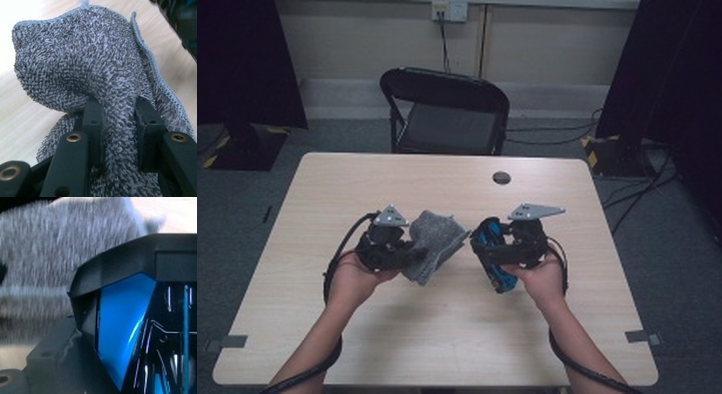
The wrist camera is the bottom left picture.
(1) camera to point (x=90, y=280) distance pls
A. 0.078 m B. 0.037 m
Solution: A.
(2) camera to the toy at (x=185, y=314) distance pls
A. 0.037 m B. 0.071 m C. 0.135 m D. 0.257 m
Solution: B.
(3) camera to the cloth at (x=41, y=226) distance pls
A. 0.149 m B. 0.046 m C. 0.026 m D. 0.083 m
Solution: A.
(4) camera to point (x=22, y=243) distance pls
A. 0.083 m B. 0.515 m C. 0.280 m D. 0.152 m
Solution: D.
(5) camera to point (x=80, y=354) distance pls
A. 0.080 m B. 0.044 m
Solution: A.
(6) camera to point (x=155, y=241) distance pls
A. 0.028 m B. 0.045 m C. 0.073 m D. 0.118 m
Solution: C.
